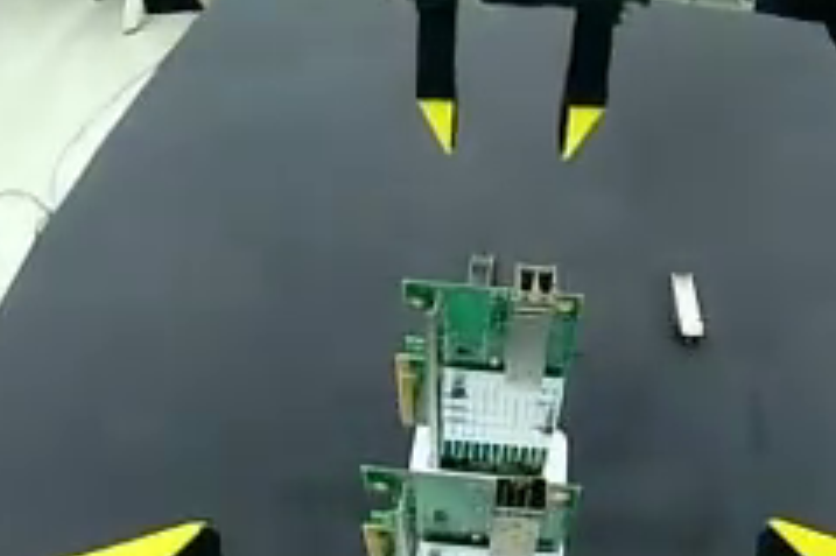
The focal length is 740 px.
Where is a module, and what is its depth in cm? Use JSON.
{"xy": [480, 372], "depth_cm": 28.6}
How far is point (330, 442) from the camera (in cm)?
37.7
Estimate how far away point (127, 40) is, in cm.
215.8
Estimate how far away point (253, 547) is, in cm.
33.2
